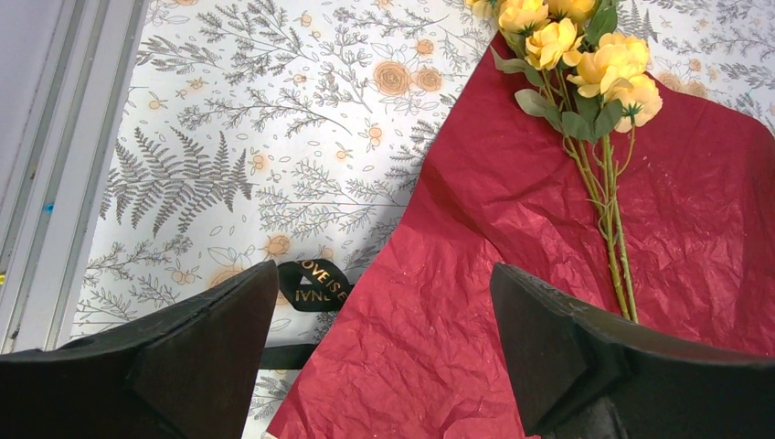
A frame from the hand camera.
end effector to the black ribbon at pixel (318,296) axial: 8.8 cm
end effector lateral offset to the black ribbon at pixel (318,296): left 5.9 cm
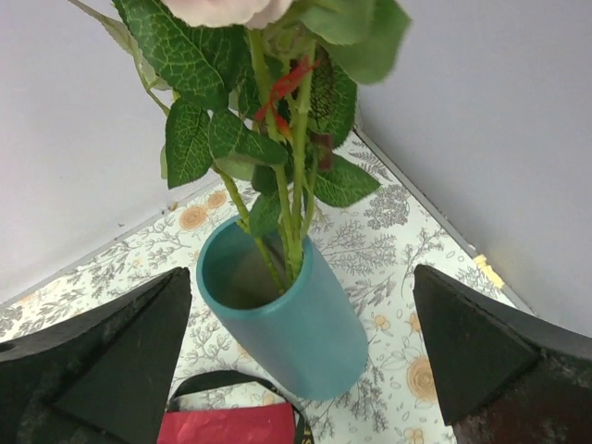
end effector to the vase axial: 2.5 cm
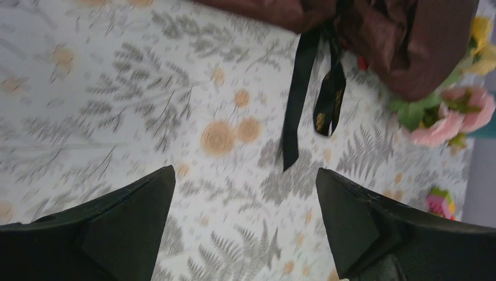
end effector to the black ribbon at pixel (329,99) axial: 18.1 cm
